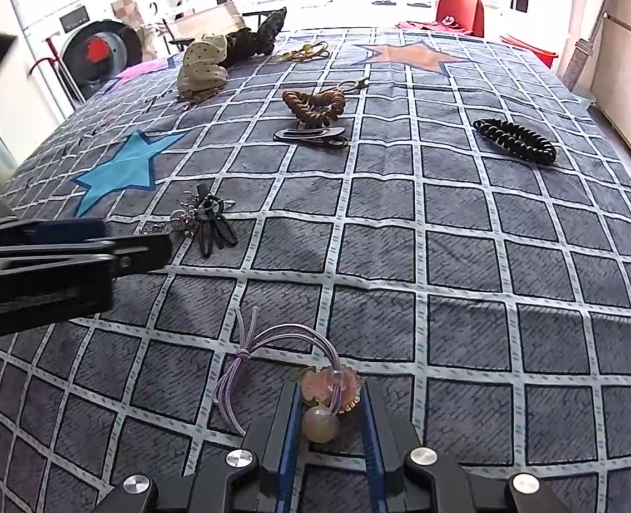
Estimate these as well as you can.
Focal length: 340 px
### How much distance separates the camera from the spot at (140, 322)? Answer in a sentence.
The distance from the camera to the spot at (140, 322) is 15.6 centimetres.

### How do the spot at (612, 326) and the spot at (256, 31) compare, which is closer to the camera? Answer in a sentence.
Between the spot at (256, 31) and the spot at (612, 326), the nearer to the camera turns out to be the spot at (612, 326).

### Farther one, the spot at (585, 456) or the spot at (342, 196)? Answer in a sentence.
Of the pair the spot at (585, 456) and the spot at (342, 196), the one farther out is the spot at (342, 196).

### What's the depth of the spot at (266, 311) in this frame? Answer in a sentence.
In this image, the depth of the spot at (266, 311) is roughly 15.1 centimetres.

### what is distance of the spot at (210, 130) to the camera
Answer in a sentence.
The range from the camera to the spot at (210, 130) is 27.1 centimetres.

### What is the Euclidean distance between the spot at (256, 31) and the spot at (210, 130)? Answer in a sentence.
The 3D distance between the spot at (256, 31) and the spot at (210, 130) comes to 20.8 centimetres.

